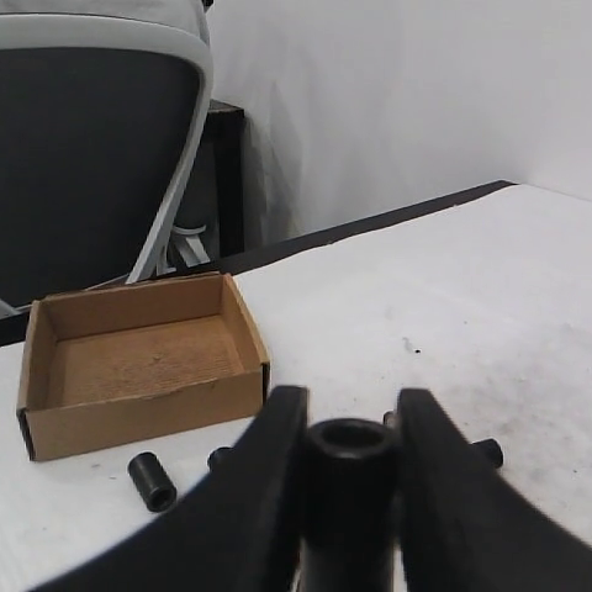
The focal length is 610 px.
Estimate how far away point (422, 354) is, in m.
0.504
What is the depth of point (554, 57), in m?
0.856
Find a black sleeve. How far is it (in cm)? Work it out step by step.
Location: (349, 482)
Edges: (303, 504), (394, 505)
Apparent span = √((394 - 303)² + (505 - 504)²) = 91 px
True span ≈ 1.6 cm
Distance from the camera = focal length · true span / apparent span = 610 · 1.6 / 91 = 10.7 cm
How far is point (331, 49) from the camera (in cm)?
122.4
